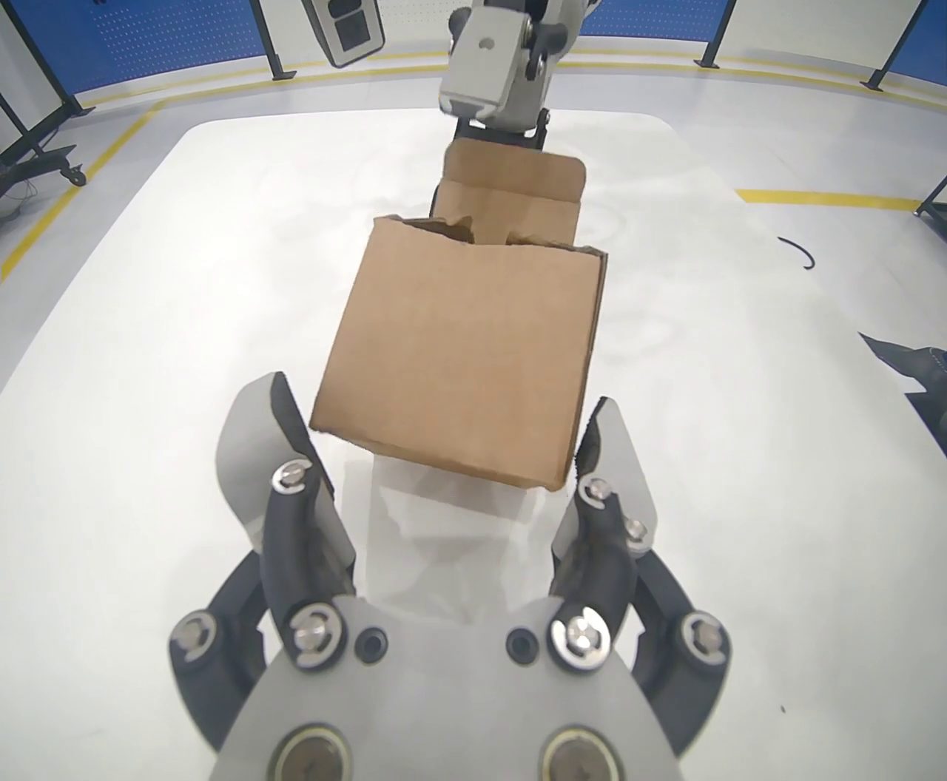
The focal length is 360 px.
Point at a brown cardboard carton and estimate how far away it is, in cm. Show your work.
Position in the image: (462, 350)
Opposite edges: (356, 278), (593, 333)
Span in pixels = √((593 - 356)² + (333 - 278)²) = 243 px
Real span ≈ 8.4 cm
Distance = focal length × real span / span in pixels = 360 × 8.4 / 243 = 12.4 cm
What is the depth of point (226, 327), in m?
0.233
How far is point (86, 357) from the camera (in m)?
0.218
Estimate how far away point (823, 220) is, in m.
1.301
